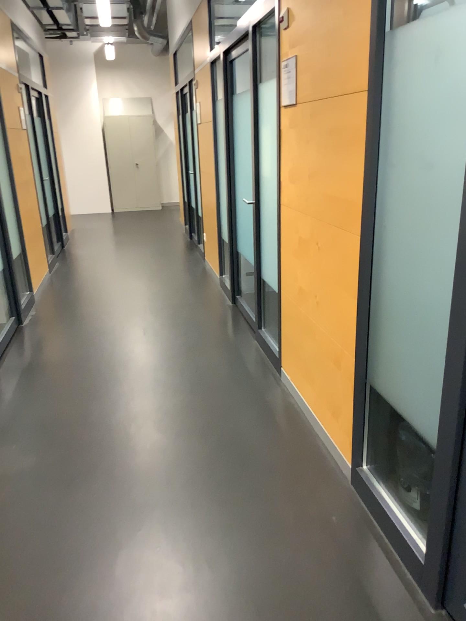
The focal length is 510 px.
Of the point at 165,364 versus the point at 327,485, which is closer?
the point at 327,485

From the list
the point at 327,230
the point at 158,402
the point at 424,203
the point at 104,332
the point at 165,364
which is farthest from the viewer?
the point at 104,332

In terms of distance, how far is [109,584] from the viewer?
69.0 inches

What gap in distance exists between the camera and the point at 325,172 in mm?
2191

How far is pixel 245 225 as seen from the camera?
13.5 feet

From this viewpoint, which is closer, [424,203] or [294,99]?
[424,203]

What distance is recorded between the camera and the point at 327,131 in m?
2.12

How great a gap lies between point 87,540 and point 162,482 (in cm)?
42

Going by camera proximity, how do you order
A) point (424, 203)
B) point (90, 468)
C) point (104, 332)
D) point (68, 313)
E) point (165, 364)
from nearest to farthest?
1. point (424, 203)
2. point (90, 468)
3. point (165, 364)
4. point (104, 332)
5. point (68, 313)

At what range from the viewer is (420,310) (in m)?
1.57

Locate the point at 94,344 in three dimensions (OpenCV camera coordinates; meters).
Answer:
(-1.02, 0.30, 3.83)

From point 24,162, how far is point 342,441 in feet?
12.7

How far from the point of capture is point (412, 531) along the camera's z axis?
5.77ft

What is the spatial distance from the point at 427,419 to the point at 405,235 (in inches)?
22.6

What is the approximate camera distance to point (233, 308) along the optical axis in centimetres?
448

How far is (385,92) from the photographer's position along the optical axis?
5.62 feet

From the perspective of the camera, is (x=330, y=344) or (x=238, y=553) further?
(x=330, y=344)

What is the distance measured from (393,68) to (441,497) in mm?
1333

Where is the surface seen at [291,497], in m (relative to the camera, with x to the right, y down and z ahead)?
(0.25, 0.81, 2.16)

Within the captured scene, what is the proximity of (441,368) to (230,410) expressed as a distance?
1621 mm

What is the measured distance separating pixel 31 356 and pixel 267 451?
1.99m

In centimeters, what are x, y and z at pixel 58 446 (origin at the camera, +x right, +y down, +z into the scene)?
(-87, 71, 257)

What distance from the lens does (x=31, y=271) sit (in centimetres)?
482
